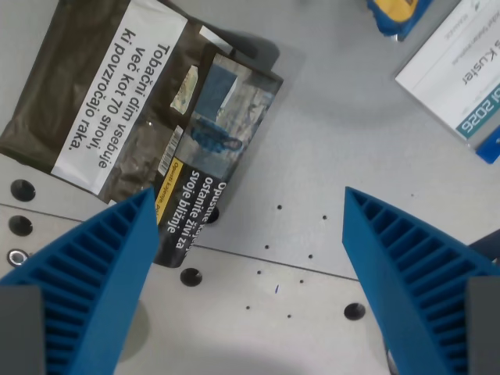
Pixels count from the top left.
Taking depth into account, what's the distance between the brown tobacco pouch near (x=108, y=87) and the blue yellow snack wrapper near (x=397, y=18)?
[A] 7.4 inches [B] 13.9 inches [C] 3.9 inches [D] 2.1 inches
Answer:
[A] 7.4 inches
